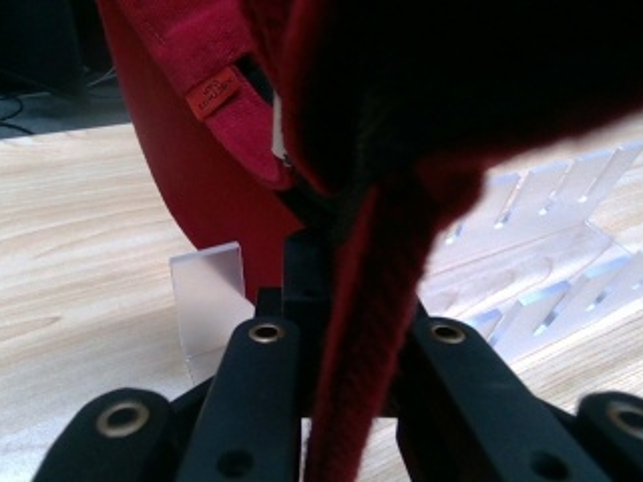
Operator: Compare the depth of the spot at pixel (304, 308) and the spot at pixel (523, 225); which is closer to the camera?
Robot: spot at pixel (304, 308)
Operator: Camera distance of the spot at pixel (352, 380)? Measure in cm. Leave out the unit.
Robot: 6.3
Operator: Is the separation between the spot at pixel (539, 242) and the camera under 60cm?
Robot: Yes
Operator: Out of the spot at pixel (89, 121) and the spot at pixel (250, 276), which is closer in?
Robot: spot at pixel (250, 276)
